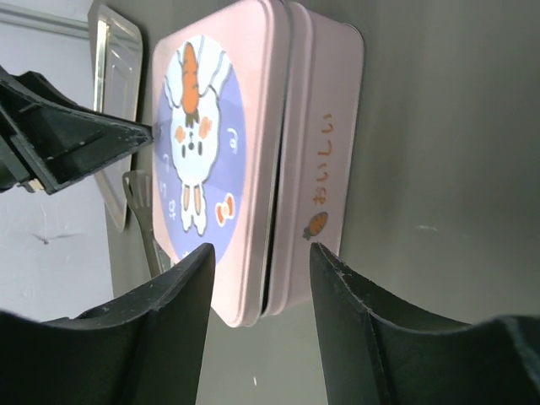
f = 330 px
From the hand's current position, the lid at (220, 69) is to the left.
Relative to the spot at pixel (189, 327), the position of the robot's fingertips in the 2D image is higher.
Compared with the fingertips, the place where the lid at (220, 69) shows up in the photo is higher.
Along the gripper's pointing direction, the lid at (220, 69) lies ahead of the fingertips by 9.7 centimeters.
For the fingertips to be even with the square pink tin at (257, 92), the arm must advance 6.0 centimeters.
